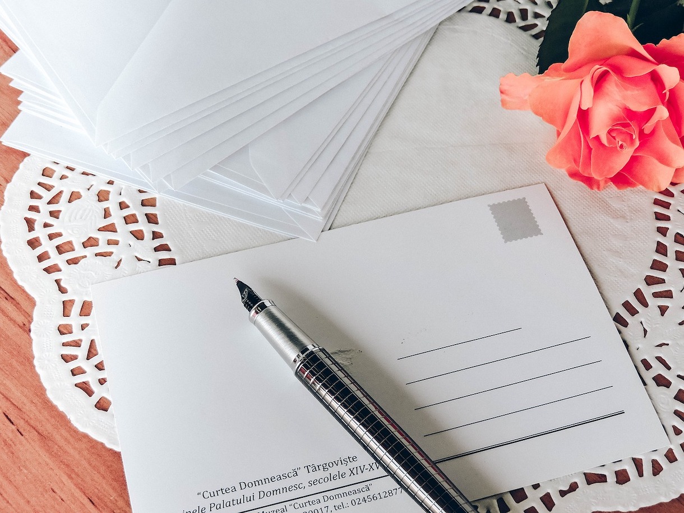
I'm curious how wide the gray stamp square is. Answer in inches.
0.6 inches.
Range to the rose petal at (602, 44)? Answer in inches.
7.8 inches.
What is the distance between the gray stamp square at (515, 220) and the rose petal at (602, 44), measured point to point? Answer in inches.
2.5 inches.
